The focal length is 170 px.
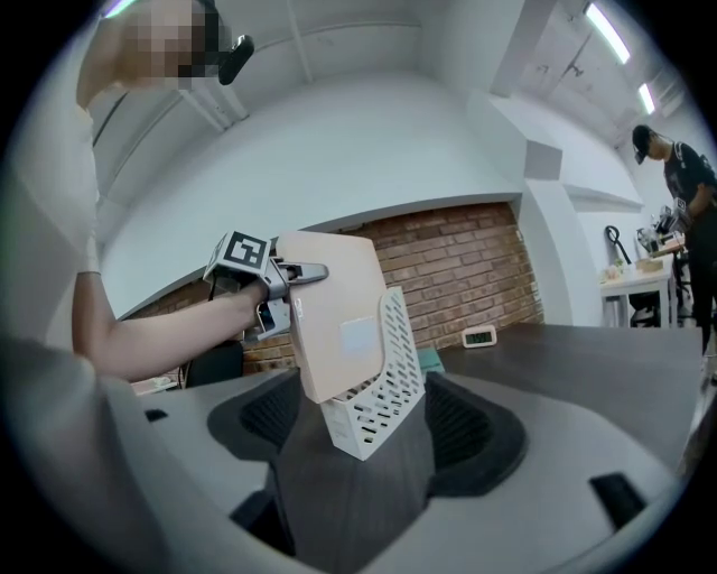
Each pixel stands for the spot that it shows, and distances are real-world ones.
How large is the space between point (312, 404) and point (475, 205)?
120.8 cm

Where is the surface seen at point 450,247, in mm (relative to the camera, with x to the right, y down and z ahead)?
(450, -198, 773)

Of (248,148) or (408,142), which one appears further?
(248,148)

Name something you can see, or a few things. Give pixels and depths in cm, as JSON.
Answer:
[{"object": "folder", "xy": [340, 320], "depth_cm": 30.6}, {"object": "file holder", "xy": [389, 377], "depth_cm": 33.2}]

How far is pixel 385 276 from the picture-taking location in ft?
2.55

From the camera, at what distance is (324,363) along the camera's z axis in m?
0.26

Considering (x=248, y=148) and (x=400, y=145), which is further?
(x=248, y=148)

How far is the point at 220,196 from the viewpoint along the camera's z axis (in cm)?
77.2

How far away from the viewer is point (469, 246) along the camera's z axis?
2.519 feet

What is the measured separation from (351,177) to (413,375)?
0.83 metres

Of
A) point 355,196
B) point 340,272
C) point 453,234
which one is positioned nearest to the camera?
point 340,272

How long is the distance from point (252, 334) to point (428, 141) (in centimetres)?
113.4

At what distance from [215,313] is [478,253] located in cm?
101.1

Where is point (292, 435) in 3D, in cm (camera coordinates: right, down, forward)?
(-16.8, 37.0, 32.2)

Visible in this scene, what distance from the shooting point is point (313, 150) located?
29.74 inches

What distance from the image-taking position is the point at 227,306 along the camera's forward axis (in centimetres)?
20.0

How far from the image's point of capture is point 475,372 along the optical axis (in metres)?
0.42

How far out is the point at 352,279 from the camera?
0.35 meters
